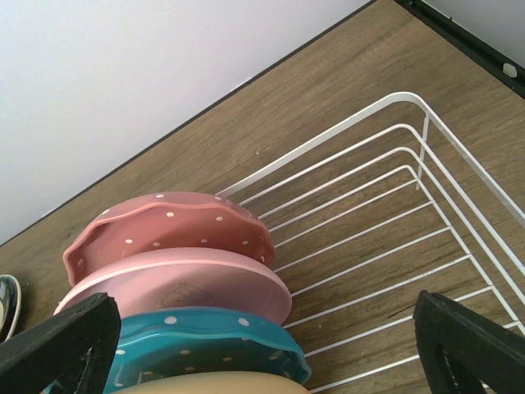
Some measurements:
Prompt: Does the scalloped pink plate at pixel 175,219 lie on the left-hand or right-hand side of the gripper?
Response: left

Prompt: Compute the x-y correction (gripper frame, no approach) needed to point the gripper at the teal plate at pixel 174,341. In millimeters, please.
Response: left 57 millimeters, then down 96 millimeters

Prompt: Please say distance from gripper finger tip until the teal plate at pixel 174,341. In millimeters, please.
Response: 132 millimeters

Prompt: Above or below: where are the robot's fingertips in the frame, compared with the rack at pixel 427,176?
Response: below

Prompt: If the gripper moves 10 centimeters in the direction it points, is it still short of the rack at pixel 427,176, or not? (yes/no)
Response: yes

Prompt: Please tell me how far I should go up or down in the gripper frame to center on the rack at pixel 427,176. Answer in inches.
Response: down 2.2 inches

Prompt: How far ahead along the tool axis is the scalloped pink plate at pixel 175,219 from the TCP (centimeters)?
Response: 16.7 centimeters

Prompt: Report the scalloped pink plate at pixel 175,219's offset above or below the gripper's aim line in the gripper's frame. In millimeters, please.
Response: down 62 millimeters

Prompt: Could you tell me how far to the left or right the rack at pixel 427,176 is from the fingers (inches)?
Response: right 7.0 inches

